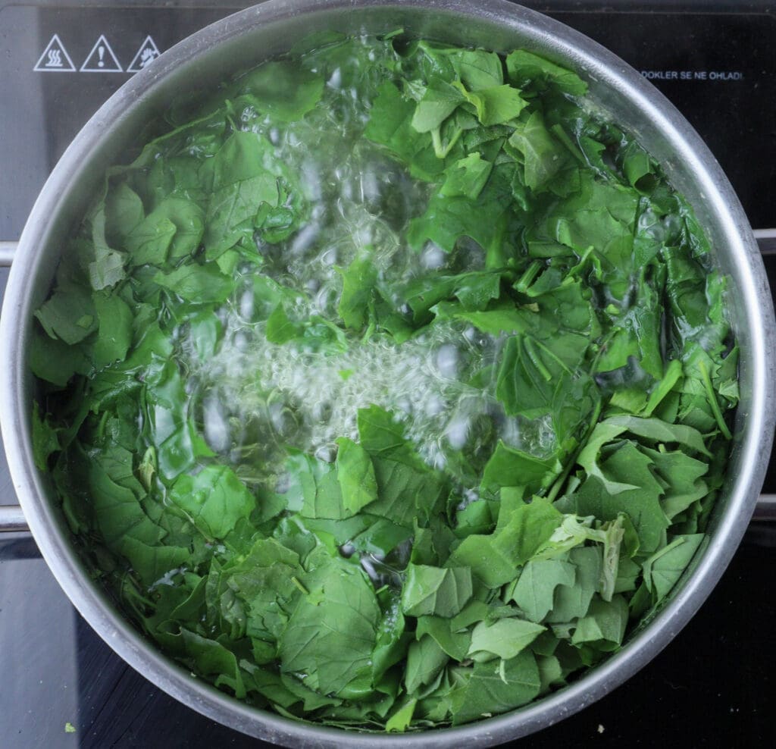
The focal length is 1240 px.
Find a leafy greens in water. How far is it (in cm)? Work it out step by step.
Pixel: (389, 383)
Endpoints: (63, 496), (714, 274)
Apparent size = √((714 − 63)² + (496 − 274)²) = 688 px
Physical size ≈ 22.5 cm
Depth = focal length × physical size ÷ apparent size = 1240 × 22.5 ÷ 688 = 40.6 cm
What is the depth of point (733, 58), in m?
0.435
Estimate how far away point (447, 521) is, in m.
0.407
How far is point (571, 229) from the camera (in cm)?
40.4
